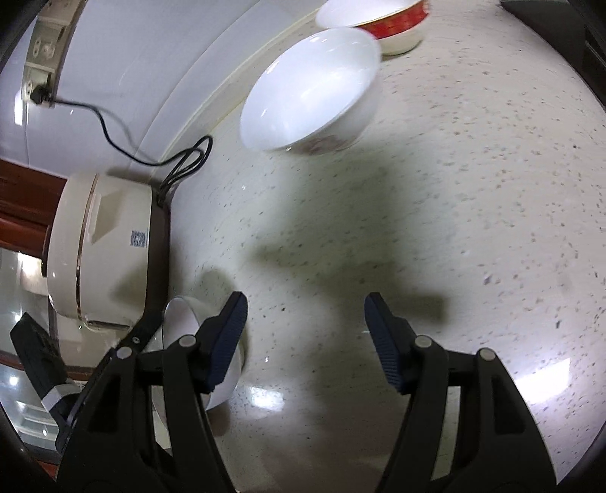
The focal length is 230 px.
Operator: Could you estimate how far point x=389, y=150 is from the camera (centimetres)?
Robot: The camera sees point x=389, y=150 at a depth of 13.5 cm.
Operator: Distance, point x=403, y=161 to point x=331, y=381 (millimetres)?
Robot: The 3D distance between point x=403, y=161 and point x=331, y=381 comes to 142 mm.
